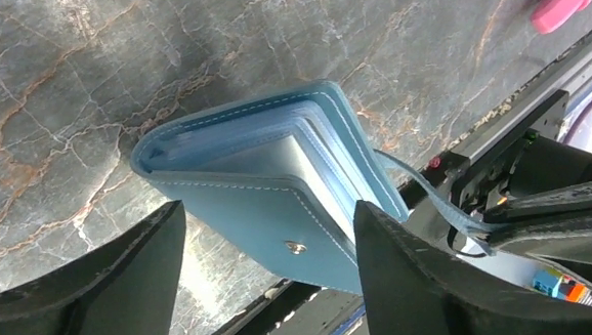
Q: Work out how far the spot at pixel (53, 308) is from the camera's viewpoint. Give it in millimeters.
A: 63 mm
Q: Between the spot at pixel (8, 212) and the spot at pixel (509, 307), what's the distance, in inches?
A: 5.7 in
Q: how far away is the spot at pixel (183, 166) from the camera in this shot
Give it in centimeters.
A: 15.3 cm
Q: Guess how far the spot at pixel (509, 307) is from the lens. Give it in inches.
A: 2.6 in
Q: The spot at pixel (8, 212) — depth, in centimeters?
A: 14.1 cm
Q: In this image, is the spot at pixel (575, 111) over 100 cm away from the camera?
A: nope
